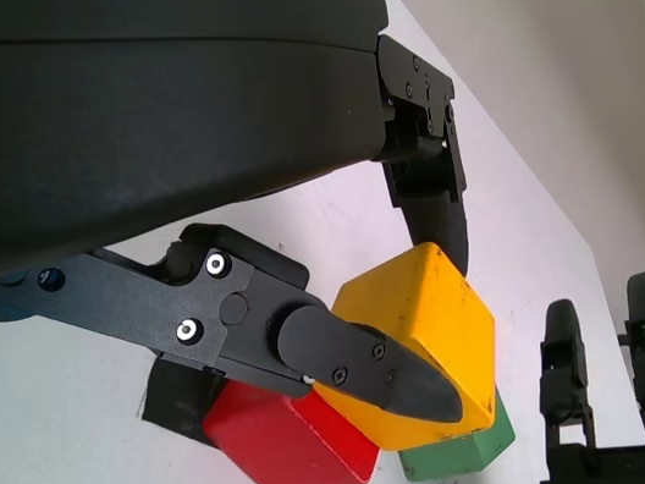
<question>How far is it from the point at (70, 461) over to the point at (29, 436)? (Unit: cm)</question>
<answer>Approx. 1.4 centimetres</answer>
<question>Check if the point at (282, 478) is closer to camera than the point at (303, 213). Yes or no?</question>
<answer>Yes</answer>
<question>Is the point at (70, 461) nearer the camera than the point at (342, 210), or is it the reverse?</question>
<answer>The point at (70, 461)</answer>
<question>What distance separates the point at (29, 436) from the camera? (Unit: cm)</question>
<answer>Approx. 13.5 centimetres</answer>
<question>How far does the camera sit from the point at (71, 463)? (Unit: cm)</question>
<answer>Approx. 14.0 centimetres</answer>
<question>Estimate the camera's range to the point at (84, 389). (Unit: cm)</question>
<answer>Approx. 15.0 centimetres</answer>
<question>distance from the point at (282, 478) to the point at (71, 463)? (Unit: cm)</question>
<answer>Approx. 7.2 centimetres</answer>
